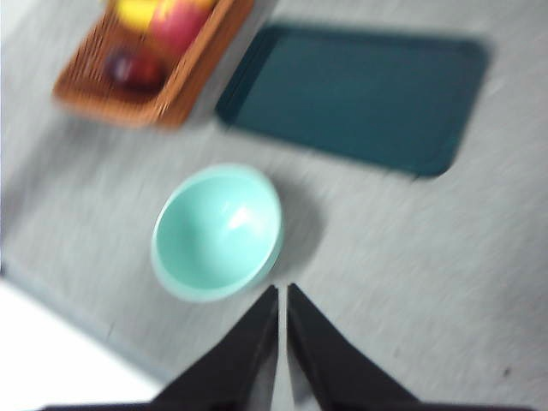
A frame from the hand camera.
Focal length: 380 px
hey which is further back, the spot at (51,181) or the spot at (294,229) spot at (51,181)
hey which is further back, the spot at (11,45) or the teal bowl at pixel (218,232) spot at (11,45)
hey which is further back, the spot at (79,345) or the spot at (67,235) spot at (67,235)
